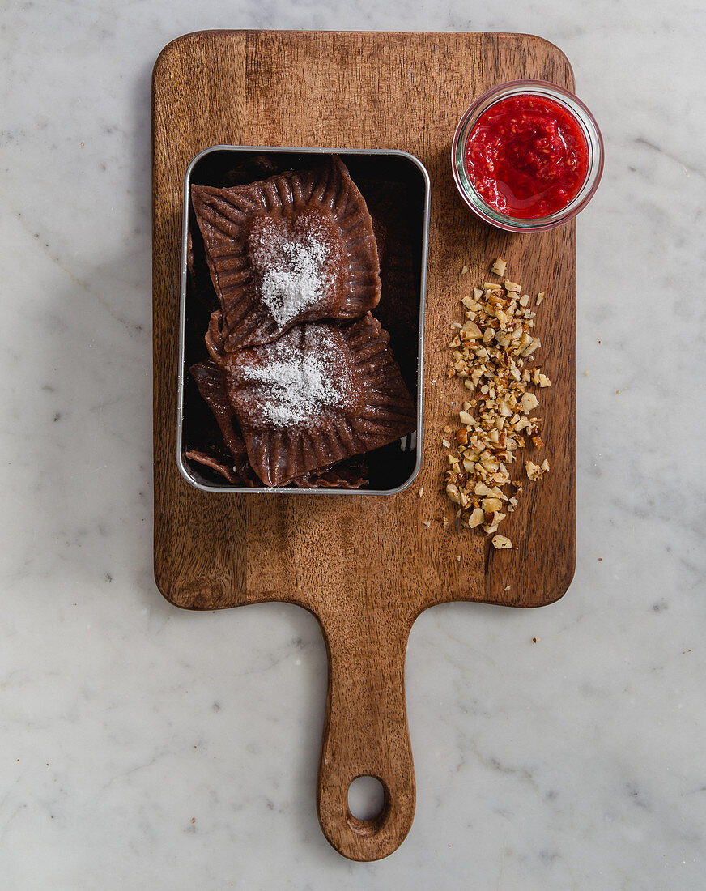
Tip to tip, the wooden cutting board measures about 42.4 centimeters.
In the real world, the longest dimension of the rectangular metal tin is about 15.9 centimeters.
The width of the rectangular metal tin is 11.3 centimeters.
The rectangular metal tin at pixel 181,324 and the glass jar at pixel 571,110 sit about 21.6 centimeters from each other.
